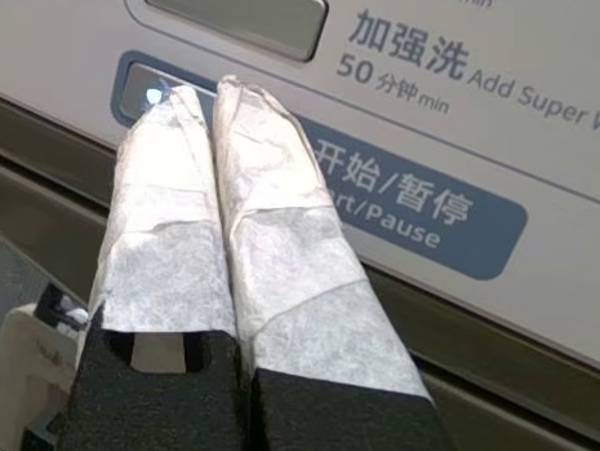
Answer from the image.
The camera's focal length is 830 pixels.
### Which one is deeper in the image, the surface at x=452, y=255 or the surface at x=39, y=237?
The surface at x=39, y=237.

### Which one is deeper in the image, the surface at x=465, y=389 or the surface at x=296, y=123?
The surface at x=465, y=389.

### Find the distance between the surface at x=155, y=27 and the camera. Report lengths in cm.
13.3 centimetres.

